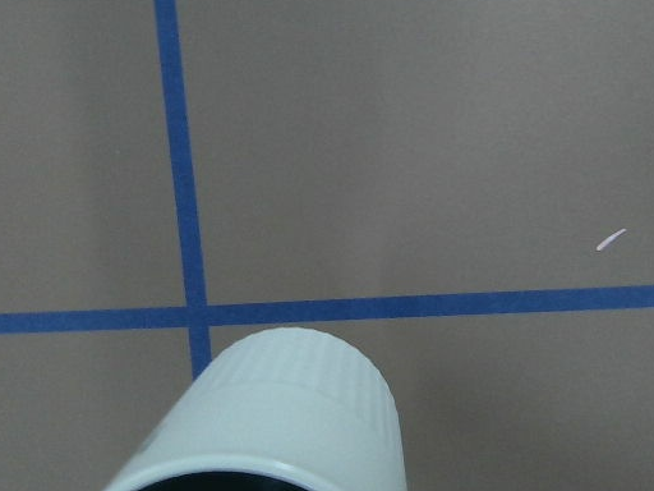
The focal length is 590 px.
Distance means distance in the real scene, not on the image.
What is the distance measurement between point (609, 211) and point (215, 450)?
210 millimetres

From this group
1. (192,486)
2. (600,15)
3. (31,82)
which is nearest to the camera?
(192,486)

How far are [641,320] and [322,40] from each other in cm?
18.9

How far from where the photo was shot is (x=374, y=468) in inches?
4.74

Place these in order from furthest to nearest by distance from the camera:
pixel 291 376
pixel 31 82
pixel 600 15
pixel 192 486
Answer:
pixel 31 82
pixel 600 15
pixel 192 486
pixel 291 376

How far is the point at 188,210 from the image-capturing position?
27.7 cm

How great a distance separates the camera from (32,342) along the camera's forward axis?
11.53 inches

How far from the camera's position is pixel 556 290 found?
0.259m

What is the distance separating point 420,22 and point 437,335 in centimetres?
14.0

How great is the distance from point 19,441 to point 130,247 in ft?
0.372

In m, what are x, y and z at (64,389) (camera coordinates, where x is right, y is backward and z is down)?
(-0.127, -0.293, 0.069)

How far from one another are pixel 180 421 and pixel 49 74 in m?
0.216

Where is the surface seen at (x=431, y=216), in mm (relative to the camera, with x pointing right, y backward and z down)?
(47, -263, -13)

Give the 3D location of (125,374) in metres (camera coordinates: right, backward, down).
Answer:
(-0.096, -0.288, 0.061)

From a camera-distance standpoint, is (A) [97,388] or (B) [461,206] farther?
(A) [97,388]

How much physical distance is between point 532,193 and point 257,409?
0.178 m

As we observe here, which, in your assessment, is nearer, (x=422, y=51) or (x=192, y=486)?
(x=192, y=486)

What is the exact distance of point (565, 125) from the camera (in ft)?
0.827

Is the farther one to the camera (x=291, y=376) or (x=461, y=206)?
(x=461, y=206)

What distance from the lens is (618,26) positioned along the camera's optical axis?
24.5 centimetres

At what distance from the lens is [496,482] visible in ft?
0.888

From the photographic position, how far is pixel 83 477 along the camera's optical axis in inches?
11.68

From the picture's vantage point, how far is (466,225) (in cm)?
26.1
